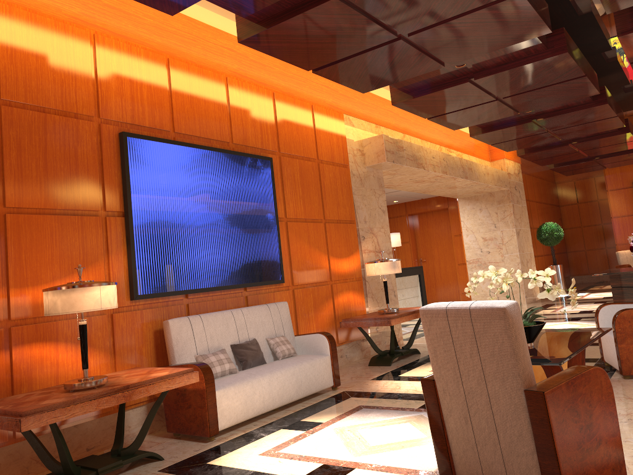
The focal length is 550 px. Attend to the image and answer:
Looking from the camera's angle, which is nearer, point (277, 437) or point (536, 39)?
point (277, 437)

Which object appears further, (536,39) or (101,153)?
(536,39)

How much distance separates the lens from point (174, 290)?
494 cm

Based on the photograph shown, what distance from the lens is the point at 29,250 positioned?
3.99 m

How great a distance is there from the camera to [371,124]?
867cm

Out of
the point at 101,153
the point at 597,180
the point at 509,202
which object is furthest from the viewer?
the point at 597,180

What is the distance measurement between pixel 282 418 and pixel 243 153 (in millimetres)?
2771

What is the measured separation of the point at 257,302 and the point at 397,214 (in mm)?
10913

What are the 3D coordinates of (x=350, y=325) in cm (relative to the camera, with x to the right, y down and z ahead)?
(42, 134, 669)

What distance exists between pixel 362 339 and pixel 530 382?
5171 mm

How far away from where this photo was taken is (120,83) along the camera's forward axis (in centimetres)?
486

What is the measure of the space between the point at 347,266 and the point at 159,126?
3.32 metres

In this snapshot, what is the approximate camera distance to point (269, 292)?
6.08 meters

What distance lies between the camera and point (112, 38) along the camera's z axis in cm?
490

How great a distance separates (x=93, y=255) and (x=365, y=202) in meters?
4.54

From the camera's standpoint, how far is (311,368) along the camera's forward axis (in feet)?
17.2

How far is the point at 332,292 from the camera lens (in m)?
7.05

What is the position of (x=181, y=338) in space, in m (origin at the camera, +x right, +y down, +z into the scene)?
(-1.14, 1.04, 4.64)

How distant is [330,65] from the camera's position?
5.62 m

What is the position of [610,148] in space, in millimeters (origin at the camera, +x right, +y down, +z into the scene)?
(6541, -1487, 12190)

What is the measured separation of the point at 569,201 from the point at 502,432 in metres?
18.0

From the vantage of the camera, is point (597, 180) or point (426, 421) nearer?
point (426, 421)

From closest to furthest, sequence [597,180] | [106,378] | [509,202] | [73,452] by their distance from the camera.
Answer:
[106,378]
[73,452]
[509,202]
[597,180]
